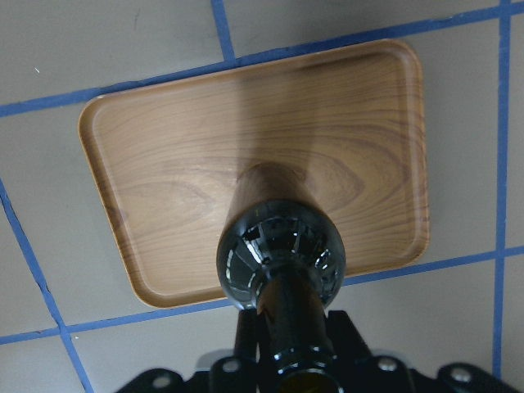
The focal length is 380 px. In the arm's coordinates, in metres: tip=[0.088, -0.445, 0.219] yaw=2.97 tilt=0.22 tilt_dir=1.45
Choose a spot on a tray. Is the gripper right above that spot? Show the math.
Tray: at (336, 115)
Spot straight below the gripper: (273, 183)
Error right in the image ~ 0.058 m
Error up in the image ~ 0.066 m
Image right, in the arm's axes = (cos(yaw), sin(yaw)) = (cos(2.97), sin(2.97)) = (-0.985, 0.171)
Image up, in the arm's axes = (-sin(yaw), cos(yaw)) = (-0.171, -0.985)
Move = error right * image right + error up * image up = 0.058 * (-0.985, 0.171) + 0.066 * (-0.171, -0.985) = (-0.068, -0.055) m
Goal = tip + move = (0.088, -0.445) + (-0.068, -0.055) = (0.020, -0.500) m
Length of the move = sqrt((-0.068)**2 + (-0.055)**2) = 0.087 m
Lined up (within 0.02 m)? 0.087 >= 0.02, so no
